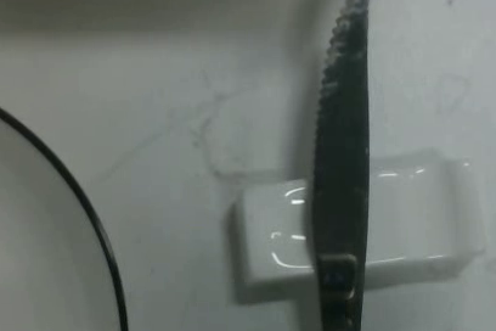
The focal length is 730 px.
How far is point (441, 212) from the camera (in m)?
0.225
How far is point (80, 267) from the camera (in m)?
0.243
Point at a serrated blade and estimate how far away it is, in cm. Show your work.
Position in the image: (342, 160)
Opposite edges: (312, 240), (366, 242)
Apparent size = sqrt((366 - 312)**2 + (242 - 240)**2) = 54 px
Actual size ~ 1.6 cm
Distance = focal length * actual size / apparent size = 730 * 1.6 / 54 = 21.6 cm
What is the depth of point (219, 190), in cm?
24.6
